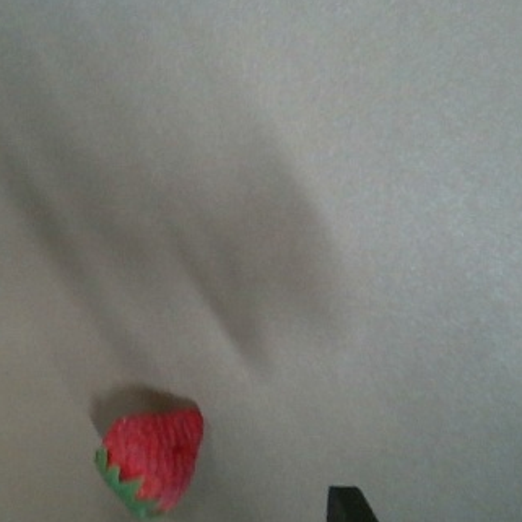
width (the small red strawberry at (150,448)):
31 mm
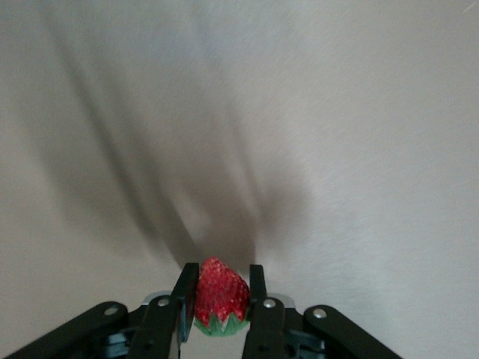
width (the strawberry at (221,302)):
25 mm
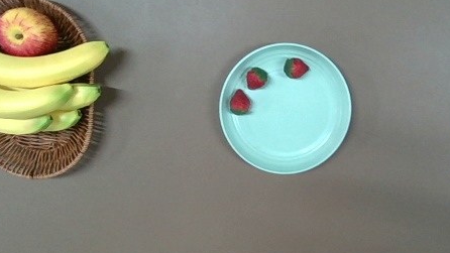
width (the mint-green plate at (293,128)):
198 mm
